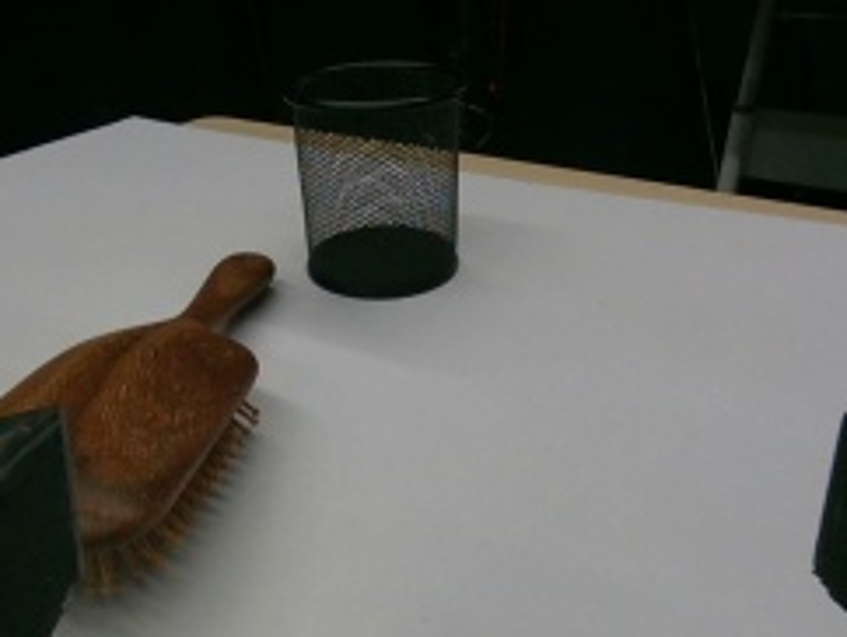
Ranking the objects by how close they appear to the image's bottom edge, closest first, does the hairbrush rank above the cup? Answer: Yes.
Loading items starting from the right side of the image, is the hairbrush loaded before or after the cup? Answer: After.
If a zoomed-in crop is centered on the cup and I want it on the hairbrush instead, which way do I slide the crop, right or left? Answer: Left.
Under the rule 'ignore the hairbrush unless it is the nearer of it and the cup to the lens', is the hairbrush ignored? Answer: No.
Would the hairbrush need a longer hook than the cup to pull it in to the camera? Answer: No.
